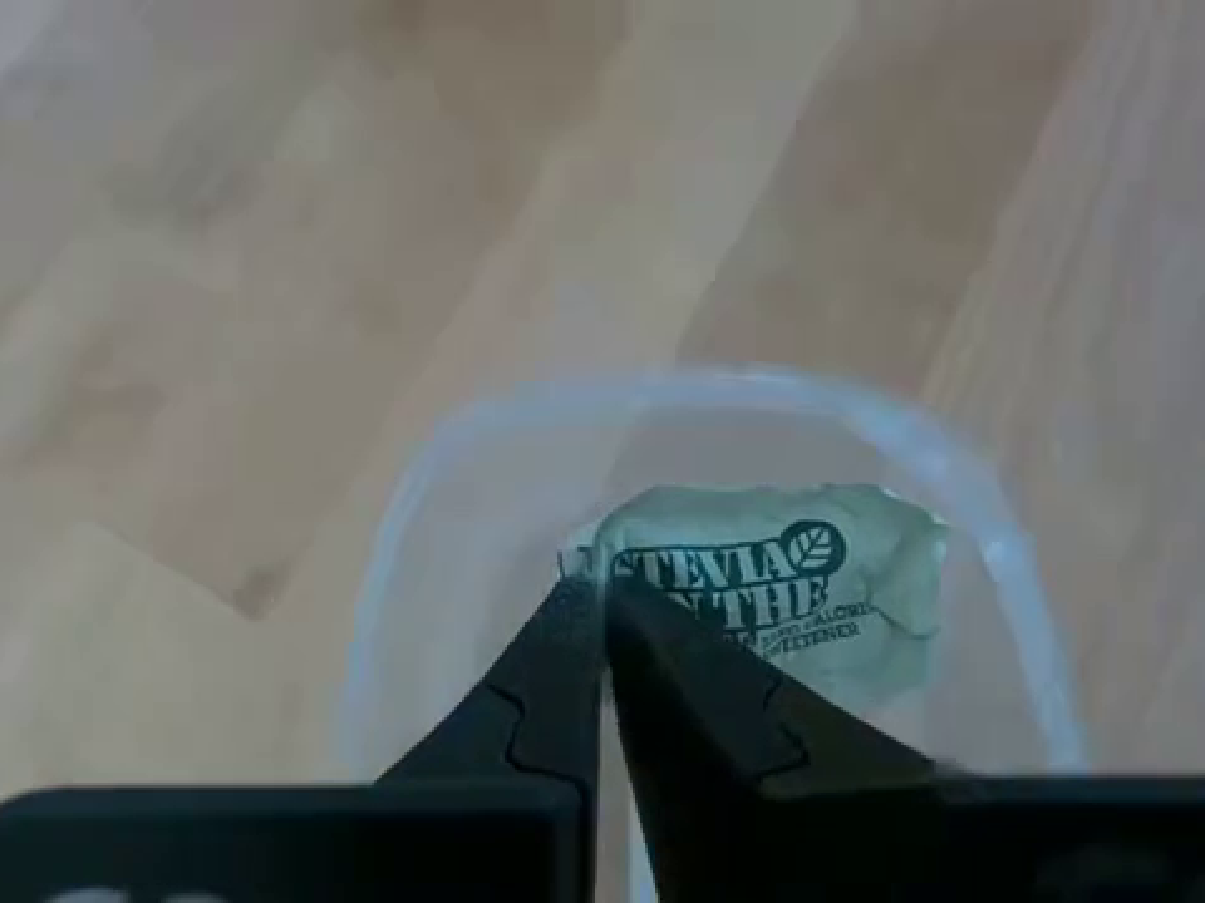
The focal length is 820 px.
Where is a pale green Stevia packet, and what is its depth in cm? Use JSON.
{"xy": [802, 565], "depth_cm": 10.3}
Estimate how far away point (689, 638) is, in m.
0.085
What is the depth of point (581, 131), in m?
0.181
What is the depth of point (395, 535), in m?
0.161
